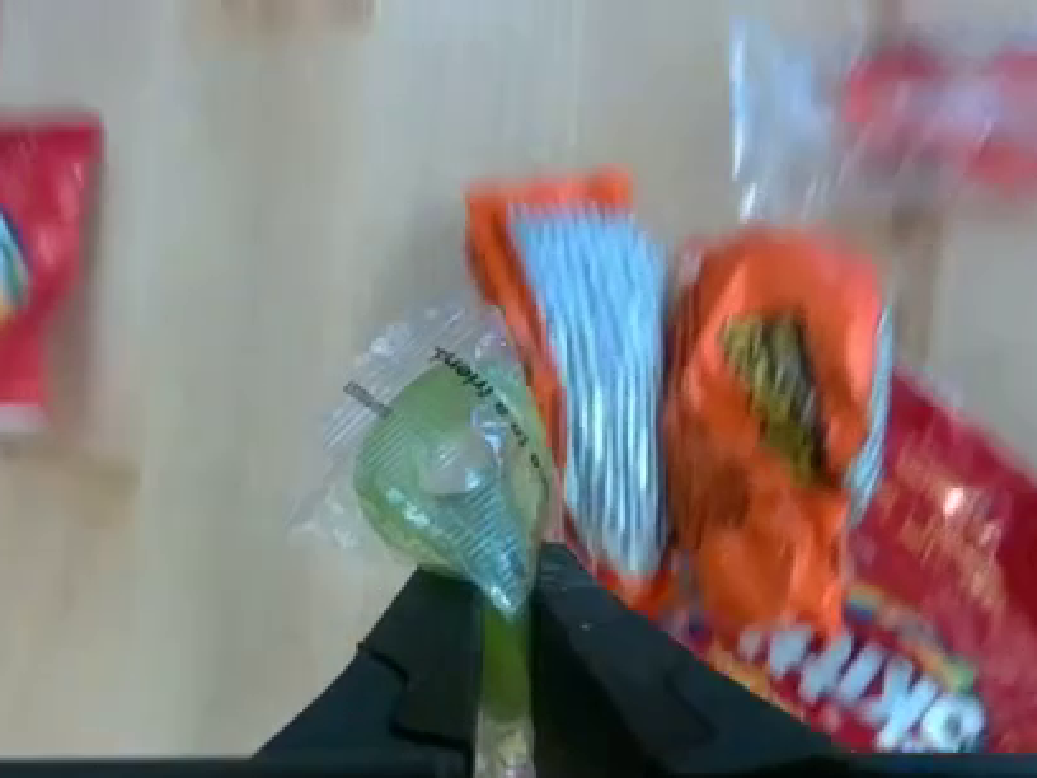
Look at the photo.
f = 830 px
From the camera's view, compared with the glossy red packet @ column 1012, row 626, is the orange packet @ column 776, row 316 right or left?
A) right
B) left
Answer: B)
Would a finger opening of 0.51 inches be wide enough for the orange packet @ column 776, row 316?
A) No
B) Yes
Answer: A)
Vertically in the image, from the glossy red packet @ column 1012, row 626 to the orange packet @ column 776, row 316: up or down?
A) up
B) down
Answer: A)
